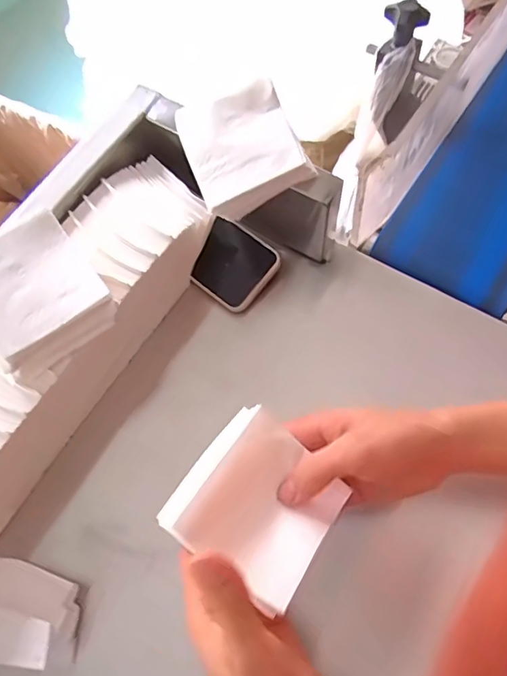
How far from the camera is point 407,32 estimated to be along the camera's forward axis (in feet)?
1.732

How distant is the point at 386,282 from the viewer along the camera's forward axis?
521 mm

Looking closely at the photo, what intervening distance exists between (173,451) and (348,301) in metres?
0.220

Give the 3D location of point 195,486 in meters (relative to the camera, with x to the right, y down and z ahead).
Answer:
(-0.036, 0.094, 0.337)

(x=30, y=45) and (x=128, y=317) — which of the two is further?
(x=30, y=45)

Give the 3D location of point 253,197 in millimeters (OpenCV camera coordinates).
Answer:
(0, -121, 453)

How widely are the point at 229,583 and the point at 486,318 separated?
0.360 m

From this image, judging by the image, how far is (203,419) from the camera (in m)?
0.491

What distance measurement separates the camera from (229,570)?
0.887 feet

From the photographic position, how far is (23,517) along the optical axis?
46.8 cm

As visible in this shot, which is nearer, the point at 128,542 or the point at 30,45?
the point at 128,542

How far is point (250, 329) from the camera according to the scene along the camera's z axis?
516mm

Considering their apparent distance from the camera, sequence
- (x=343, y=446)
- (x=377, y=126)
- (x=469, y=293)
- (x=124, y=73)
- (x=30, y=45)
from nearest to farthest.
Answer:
(x=343, y=446) → (x=377, y=126) → (x=469, y=293) → (x=30, y=45) → (x=124, y=73)

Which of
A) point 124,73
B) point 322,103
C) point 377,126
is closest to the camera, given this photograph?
point 377,126

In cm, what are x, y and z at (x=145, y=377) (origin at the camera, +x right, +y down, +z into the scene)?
(-10.5, 3.8, 52.0)

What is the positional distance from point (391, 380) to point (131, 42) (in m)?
1.587

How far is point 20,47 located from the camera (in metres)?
1.508

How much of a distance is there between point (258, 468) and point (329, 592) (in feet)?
1.031

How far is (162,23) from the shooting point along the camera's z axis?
1641mm

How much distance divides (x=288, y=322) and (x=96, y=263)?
0.187 metres

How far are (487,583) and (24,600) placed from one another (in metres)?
0.415

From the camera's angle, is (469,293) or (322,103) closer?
(469,293)

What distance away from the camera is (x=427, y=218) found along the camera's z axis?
892 mm
